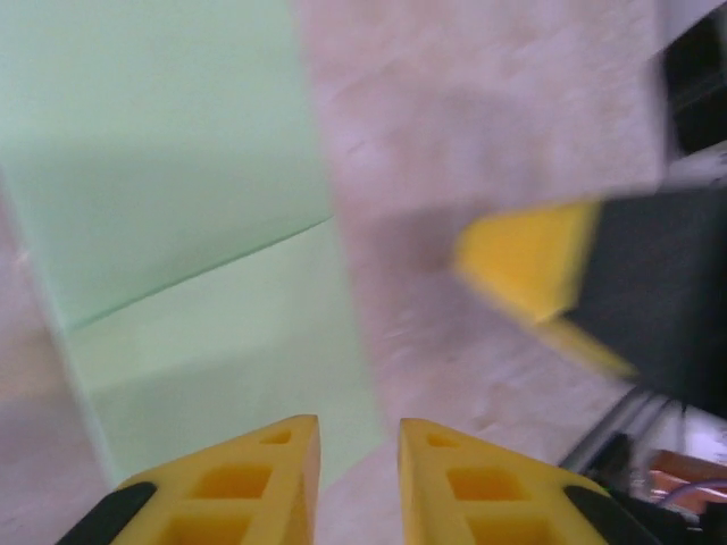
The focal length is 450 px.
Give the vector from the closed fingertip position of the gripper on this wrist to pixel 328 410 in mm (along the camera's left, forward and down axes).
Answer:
(11, 81, 18)

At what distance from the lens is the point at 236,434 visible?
0.148 metres

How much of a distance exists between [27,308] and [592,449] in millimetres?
394

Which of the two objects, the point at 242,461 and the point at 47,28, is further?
the point at 47,28

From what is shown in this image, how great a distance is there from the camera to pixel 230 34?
14.2 centimetres

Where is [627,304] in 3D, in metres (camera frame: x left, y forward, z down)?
(-0.072, 0.117, 0.008)

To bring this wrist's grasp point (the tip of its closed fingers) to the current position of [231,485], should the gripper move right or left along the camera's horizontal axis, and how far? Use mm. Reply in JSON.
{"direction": "left", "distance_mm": 21}

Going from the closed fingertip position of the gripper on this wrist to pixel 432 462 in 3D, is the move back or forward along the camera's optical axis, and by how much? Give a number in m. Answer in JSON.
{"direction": "back", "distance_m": 0.023}

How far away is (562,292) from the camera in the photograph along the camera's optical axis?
0.120m

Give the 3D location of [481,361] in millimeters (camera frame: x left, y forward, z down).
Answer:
(-69, 246, 47)

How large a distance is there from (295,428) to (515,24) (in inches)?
10.67

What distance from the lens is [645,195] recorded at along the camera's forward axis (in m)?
0.117

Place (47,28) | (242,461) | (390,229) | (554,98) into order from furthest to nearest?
(554,98) → (390,229) → (47,28) → (242,461)

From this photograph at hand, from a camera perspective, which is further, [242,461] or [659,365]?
[659,365]

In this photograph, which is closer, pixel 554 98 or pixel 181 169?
pixel 181 169

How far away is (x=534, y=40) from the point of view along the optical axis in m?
0.276

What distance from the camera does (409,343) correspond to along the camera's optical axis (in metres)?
0.205

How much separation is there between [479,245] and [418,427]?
0.071 metres

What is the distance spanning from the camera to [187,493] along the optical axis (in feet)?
0.207

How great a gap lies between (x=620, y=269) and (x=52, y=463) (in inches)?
6.15

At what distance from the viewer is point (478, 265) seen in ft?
0.451

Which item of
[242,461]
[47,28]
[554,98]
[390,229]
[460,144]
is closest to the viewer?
[242,461]

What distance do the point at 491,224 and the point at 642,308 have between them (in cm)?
4.6

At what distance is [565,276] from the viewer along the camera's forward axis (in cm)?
12.0

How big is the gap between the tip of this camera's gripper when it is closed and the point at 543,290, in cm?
6.6

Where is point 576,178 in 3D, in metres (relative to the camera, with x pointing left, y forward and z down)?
(-0.161, 0.325, -0.071)
